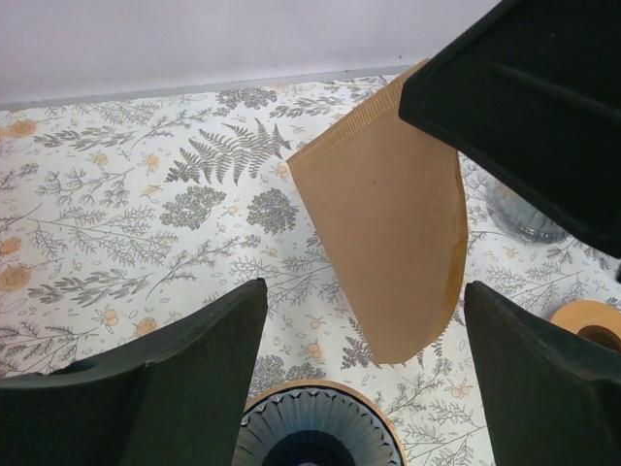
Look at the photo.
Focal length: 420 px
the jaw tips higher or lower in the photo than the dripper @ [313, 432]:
higher
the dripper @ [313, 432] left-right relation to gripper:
left
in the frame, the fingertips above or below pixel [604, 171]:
below
